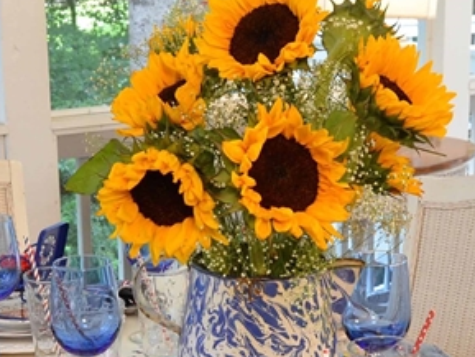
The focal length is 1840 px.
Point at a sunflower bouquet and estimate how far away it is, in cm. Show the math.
Location: (262, 129)
Opposite edges: (104, 214), (416, 50)
Size in the image = √((416 − 104)² + (214 − 50)²) = 352 px
True size ≈ 35.9 cm
Depth = focal length × true size / size in the image = 1840 × 35.9 / 352 = 187.7 cm
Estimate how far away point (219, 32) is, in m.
1.87
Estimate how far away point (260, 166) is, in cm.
182.7
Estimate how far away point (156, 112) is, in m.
1.88
